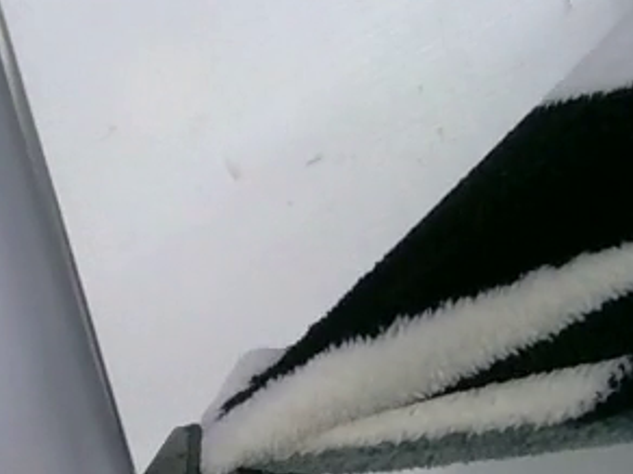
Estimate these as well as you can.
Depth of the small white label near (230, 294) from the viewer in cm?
I can't tell, because I don't see any small white label.
